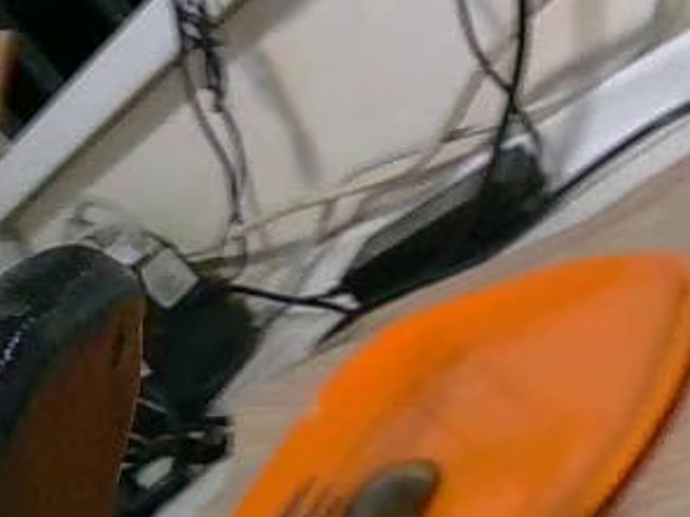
In the comparison between pixel (x=199, y=258) and pixel (x=73, y=368), the closer to the camera is pixel (x=73, y=368).
In the comparison between pixel (x=209, y=436) and pixel (x=677, y=401), the closer to the camera is pixel (x=677, y=401).
In the comparison between pixel (x=681, y=87) and pixel (x=258, y=508), the closer to the camera is pixel (x=258, y=508).
The range from the camera to pixel (x=244, y=443) is 0.498m.
The 3D distance between pixel (x=73, y=368) and pixel (x=244, y=443) comes to 0.427m.
Going straight from pixel (x=677, y=401) to pixel (x=681, y=87) covers 0.262m.
